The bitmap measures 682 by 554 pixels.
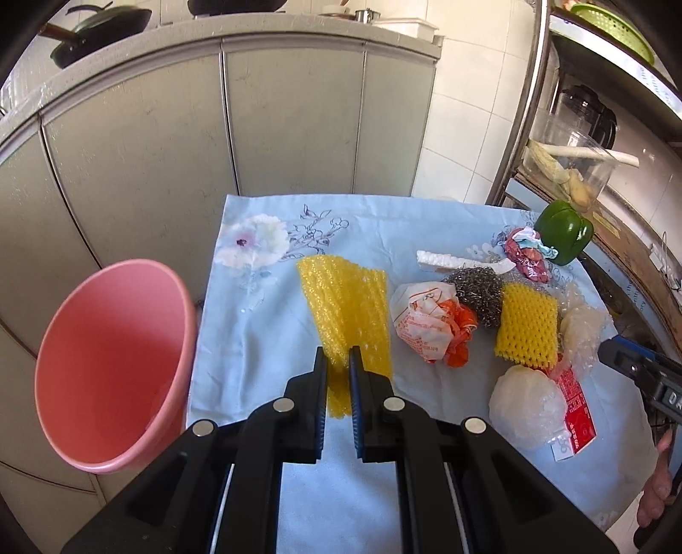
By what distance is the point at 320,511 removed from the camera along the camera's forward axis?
0.383ft

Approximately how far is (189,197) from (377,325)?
0.567 metres

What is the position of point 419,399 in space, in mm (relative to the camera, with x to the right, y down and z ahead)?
(57, 80, 171)

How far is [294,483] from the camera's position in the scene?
0.128m

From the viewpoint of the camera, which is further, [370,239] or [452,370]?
[370,239]

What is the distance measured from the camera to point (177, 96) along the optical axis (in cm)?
33.6

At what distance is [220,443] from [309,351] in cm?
12.7

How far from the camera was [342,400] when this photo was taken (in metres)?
0.121

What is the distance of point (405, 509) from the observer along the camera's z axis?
4.5 centimetres

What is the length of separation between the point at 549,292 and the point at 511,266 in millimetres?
105

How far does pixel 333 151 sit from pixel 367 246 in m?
0.563

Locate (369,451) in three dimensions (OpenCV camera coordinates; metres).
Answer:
(0.009, 0.048, 0.066)

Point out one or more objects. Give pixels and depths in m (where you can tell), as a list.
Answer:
- steel scourer (477, 294): 0.181 m
- pink bin (115, 362)
- orange-white wrapper (426, 324): 0.168 m
- white foam strip (460, 261): 0.226 m
- yellow foam net (345, 298)
- blue cloth (255, 341): 0.191 m

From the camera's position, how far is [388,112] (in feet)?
2.335

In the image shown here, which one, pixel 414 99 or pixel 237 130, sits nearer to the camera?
pixel 237 130

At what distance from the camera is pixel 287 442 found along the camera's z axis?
0.223 ft

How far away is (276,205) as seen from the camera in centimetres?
29.9

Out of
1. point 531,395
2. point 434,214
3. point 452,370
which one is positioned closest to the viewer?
point 531,395
